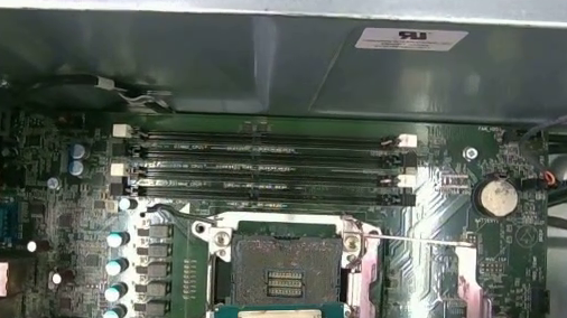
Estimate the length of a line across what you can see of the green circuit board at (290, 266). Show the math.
Real size ≈ 28.0 cm
Opposite edges: (37, 269), (545, 264)
Apparent size = √((545 - 37)² + (269 - 264)²) = 508 px
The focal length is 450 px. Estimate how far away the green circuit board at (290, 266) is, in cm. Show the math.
Distance = focal length × real size / apparent size = 450 × 28.0 / 508 = 24.8 cm
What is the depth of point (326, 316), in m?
0.16
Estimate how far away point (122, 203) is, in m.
0.24
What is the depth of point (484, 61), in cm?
14.9
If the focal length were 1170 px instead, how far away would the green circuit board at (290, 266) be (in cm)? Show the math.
Distance = focal length × real size / apparent size = 1170 × 28.0 / 508 = 64.5 cm
